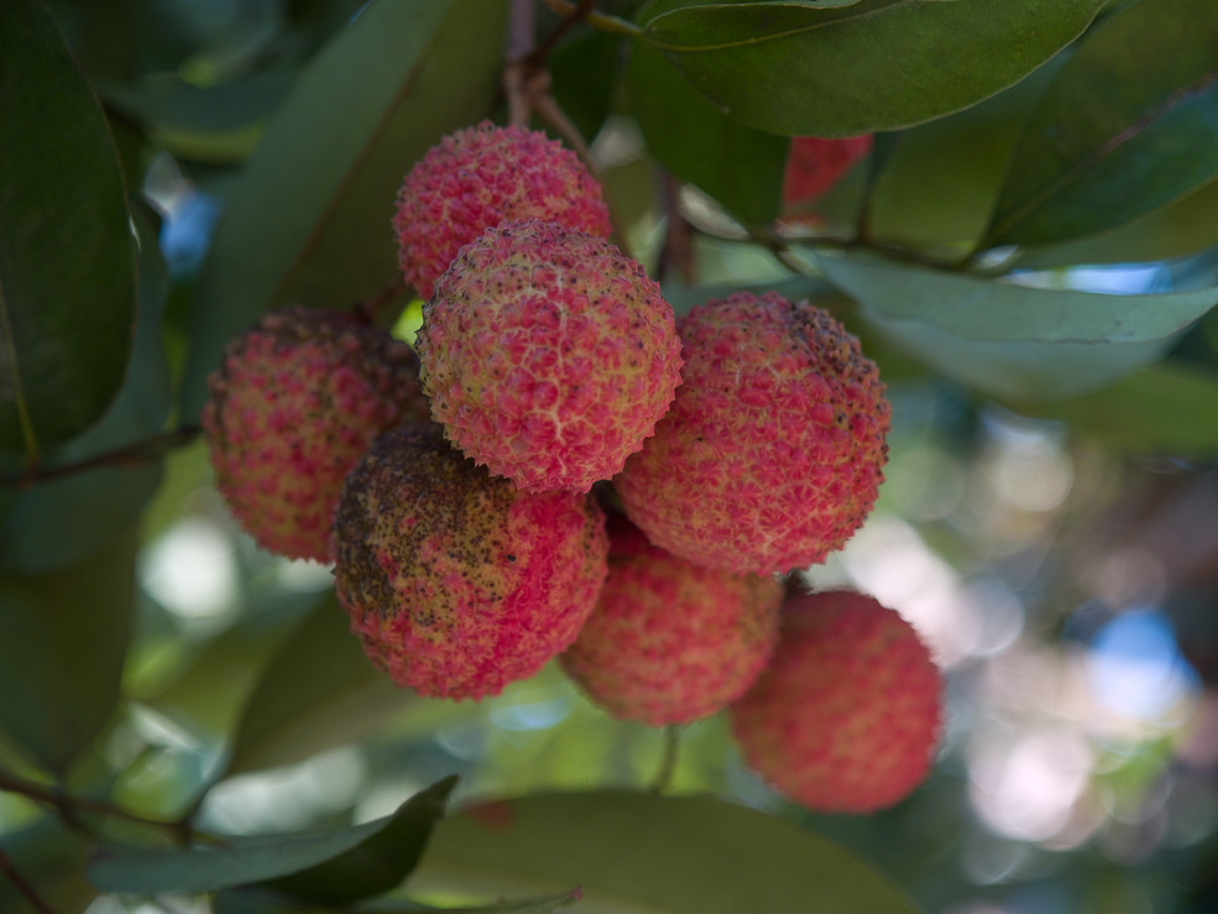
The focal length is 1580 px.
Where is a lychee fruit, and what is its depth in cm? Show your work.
Pixel: (761, 440)
Endpoints: (704, 564), (822, 312)
Apparent size = √((822 − 704)² + (564 − 312)²) = 278 px
Physical size ≈ 3.2 cm
Depth = focal length × physical size / apparent size = 1580 × 3.2 / 278 = 18.2 cm
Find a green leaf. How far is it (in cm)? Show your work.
Pixel: (272, 854)
Endpoints: (94, 883), (443, 811)
Apparent size = √((443 − 94)² + (883 − 811)²) = 356 px
Physical size ≈ 4.3 cm
Depth = focal length × physical size / apparent size = 1580 × 4.3 / 356 = 19.1 cm
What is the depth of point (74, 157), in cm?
19.4
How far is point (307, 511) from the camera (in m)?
0.201
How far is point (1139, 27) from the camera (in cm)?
21.4
